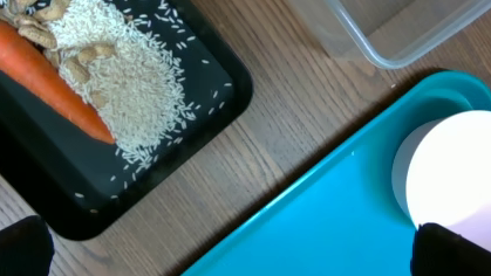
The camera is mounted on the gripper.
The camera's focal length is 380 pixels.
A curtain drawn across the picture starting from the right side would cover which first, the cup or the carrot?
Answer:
the cup
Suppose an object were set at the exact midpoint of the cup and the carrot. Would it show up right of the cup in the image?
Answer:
no
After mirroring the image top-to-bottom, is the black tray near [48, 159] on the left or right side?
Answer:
left
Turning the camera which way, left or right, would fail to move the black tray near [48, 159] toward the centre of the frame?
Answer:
right
